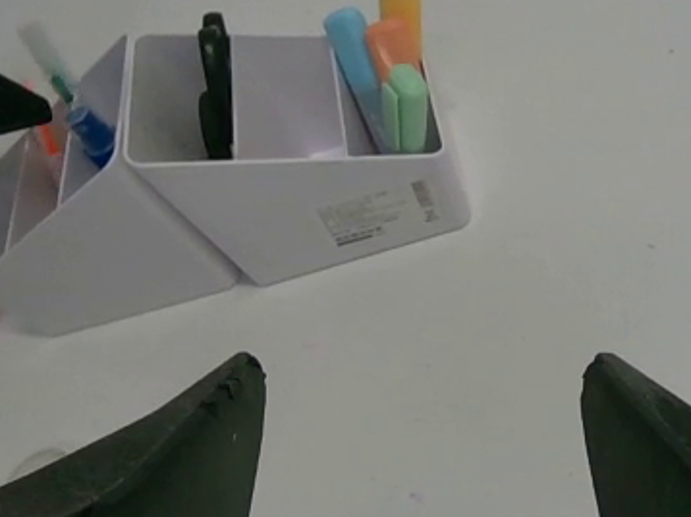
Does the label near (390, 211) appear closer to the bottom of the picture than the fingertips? No.
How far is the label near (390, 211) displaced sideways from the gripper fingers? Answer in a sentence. The left/right displacement of the label near (390, 211) relative to the tool tip is 1.9cm to the left.
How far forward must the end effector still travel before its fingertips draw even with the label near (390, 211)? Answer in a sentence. The approach depth from the fingertips to the label near (390, 211) is about 22.0cm.
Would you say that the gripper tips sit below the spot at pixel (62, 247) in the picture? Yes.
